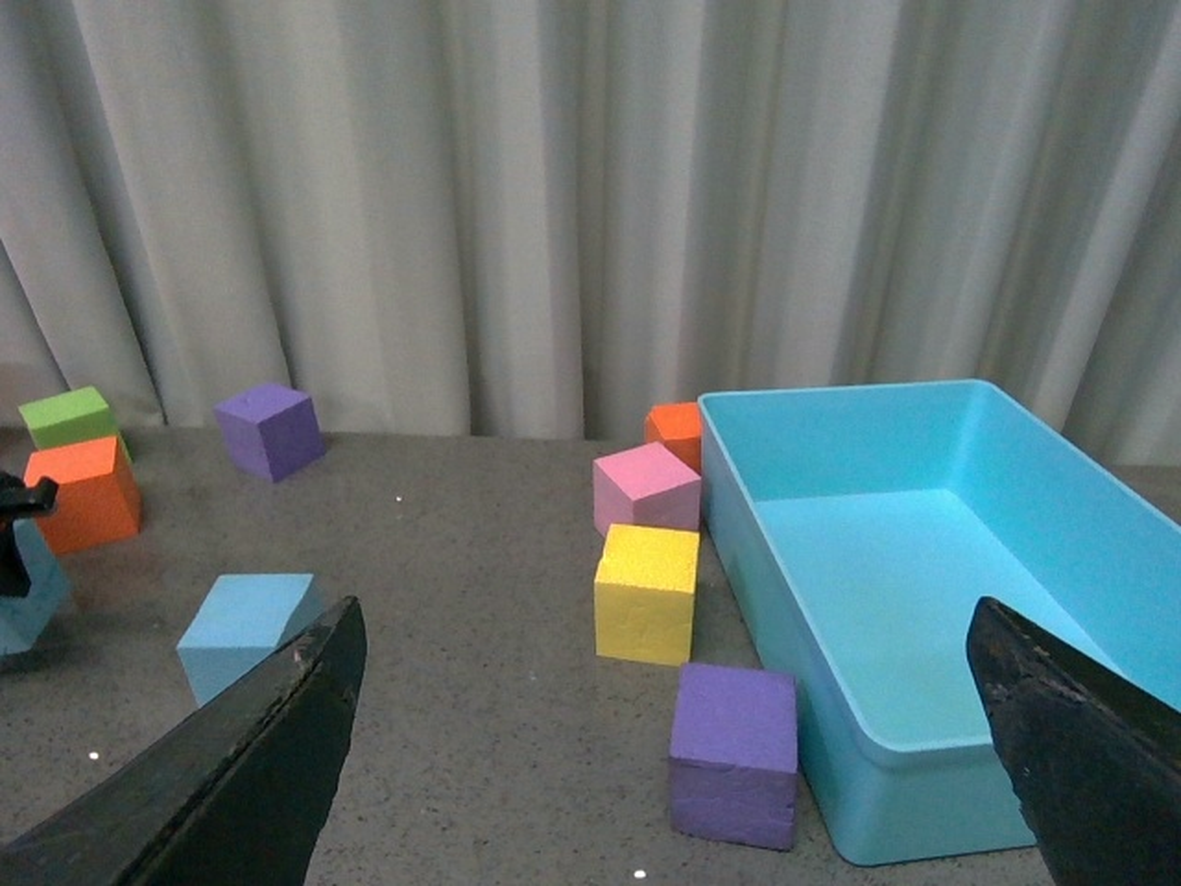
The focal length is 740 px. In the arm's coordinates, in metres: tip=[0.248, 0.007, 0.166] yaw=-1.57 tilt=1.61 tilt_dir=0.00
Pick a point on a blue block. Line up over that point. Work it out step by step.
Blue block: at (251, 613)
Going straight down, the gripper lands: below the picture
Error right in the picture ~ -0.205 m
Error up in the picture ~ 0.243 m
Picture right, in the arm's axes = (cos(yaw), sin(yaw)) = (cos(-1.57), sin(-1.57)) = (0.001, -1.000)
Picture up, in the arm's axes = (-sin(yaw), cos(yaw)) = (1.000, 0.001)
Move = error right * picture right + error up * picture up = -0.205 * (0.001, -1.000) + 0.243 * (1.000, 0.001) = (0.243, 0.205) m
Target = tip + move = (0.248, 0.007) + (0.243, 0.205) = (0.491, 0.212) m
Distance to move = sqrt(0.243**2 + 0.205**2) = 0.318 m
Already lined up (within 0.02 m)? 0.318 >= 0.02, so no
